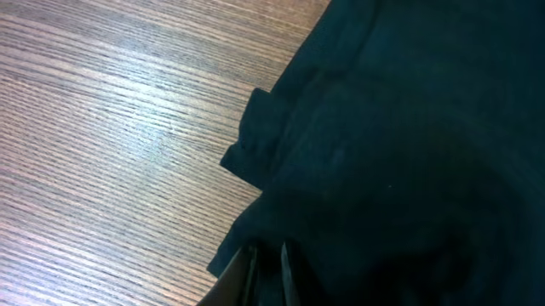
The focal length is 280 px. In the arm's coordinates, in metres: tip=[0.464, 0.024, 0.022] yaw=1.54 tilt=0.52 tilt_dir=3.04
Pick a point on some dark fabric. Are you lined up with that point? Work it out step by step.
Dark fabric: at (388, 148)
Spot straight below the gripper: (268, 231)
Gap right in the image ≈ 0.057 m
Gap up in the image ≈ 0.039 m
Image right, in the arm's axes = (cos(yaw), sin(yaw)) = (cos(1.54), sin(1.54)) = (0.031, 1.000)
Image up, in the arm's axes = (-sin(yaw), cos(yaw)) = (-1.000, 0.031)
Move = gap right × image right + gap up × image up = 0.057 × (0.031, 1.000) + 0.039 × (-1.000, 0.031) = (-0.037, 0.058) m
Goal = tip + move = (0.464, 0.024) + (-0.037, 0.058) = (0.427, 0.082) m
Distance to move = √((-0.037)² + 0.058²) = 0.069 m
Lined up (within 0.02 m)? 0.069 ≥ 0.02, so no
